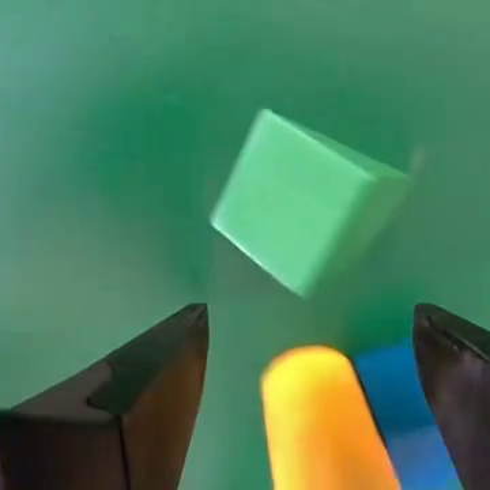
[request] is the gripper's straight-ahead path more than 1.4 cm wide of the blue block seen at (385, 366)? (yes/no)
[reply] yes
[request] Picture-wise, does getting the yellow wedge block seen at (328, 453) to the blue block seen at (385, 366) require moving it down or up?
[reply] up
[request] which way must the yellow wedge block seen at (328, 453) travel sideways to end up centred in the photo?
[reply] left
